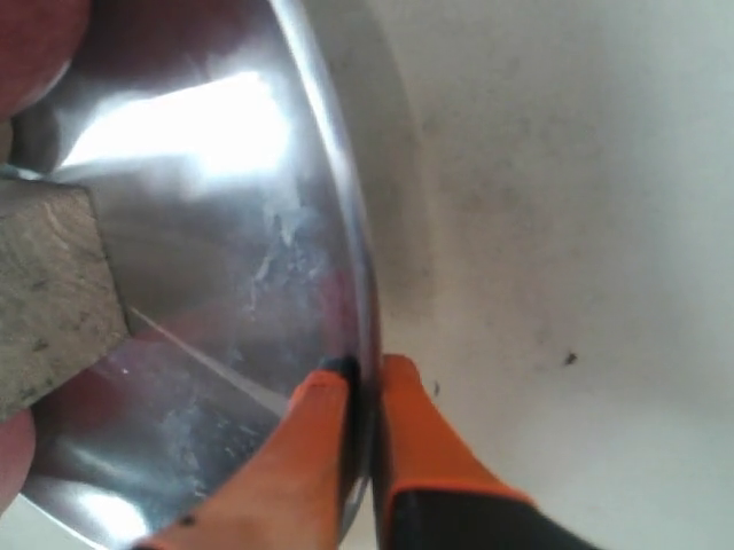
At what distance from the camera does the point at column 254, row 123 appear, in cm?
12.3 cm.

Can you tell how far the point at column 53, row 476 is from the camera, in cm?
19.0 cm.

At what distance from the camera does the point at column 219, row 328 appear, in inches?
5.7 in.

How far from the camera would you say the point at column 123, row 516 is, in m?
0.179 m.

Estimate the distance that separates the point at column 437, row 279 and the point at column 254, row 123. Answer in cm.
6.4 cm.

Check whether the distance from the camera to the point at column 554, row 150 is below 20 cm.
Yes.

